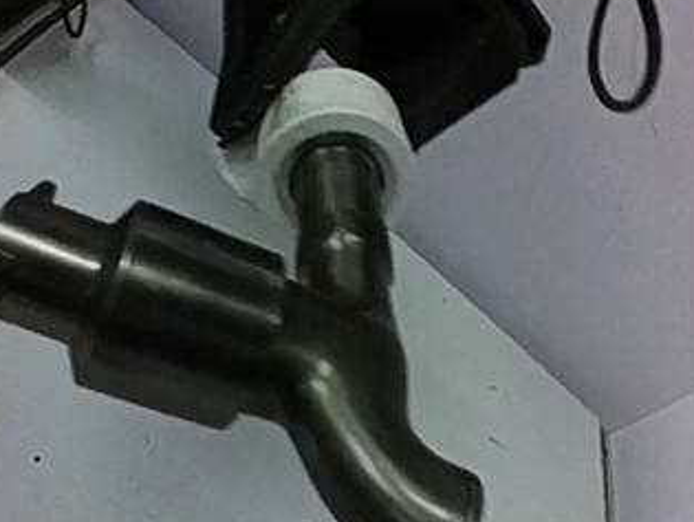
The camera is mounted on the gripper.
The z-distance from the camera to the surface at (335, 318) is 4.7in.
The 3D distance between the surface at (481, 342) and the tap at (219, 331) comes to 25.6in.
The surface at (366, 274) is at a depth of 5.4in.
Checking the surface at (241, 470) against the tap at (219, 331), the one with less depth is the tap at (219, 331).
The depth of the surface at (525, 490) is 25.8in.
The distance between the camera and the surface at (481, 342) comes out to 29.0in.
